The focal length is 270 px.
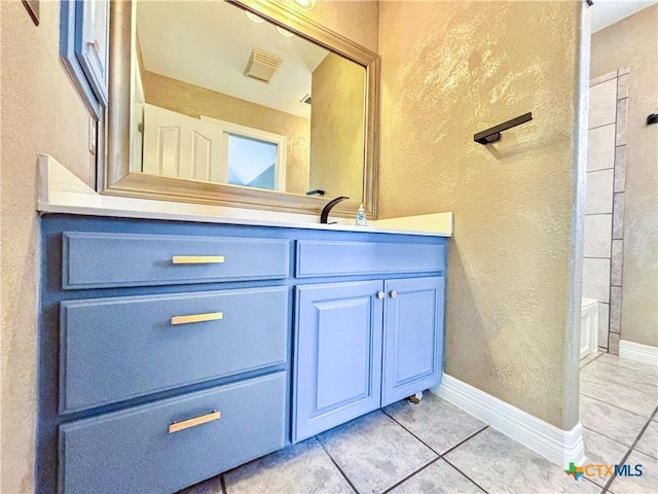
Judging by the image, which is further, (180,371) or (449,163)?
(449,163)

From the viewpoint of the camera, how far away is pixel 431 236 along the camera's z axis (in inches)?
49.9

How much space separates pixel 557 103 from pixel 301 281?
1114 millimetres

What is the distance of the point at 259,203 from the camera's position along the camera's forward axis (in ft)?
4.47

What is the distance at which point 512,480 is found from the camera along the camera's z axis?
34.0 inches

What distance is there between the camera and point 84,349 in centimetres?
61

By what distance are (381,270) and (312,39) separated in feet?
4.47

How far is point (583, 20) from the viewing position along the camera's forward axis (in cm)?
93

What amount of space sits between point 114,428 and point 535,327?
1.35 m

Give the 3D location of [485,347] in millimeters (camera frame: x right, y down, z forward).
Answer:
(683, 437, 1179)

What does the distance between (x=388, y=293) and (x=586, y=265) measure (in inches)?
77.3

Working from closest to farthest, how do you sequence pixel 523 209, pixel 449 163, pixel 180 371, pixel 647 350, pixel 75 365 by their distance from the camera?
pixel 75 365, pixel 180 371, pixel 523 209, pixel 449 163, pixel 647 350

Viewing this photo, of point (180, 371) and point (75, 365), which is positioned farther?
point (180, 371)

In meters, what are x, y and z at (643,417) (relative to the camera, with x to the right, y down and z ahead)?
(1.37, 0.74, 1.18)

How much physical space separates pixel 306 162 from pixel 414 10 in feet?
3.43

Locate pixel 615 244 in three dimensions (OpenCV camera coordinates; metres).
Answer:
(2.02, -0.02, 1.91)

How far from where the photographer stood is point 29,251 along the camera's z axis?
53cm

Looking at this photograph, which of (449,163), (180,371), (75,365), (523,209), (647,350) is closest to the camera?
(75,365)

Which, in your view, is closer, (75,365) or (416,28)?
(75,365)

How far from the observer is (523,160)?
1062 millimetres

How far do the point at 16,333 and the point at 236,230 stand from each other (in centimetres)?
47

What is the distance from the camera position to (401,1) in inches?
62.9

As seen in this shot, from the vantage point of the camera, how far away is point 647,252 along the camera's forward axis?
1.78 m
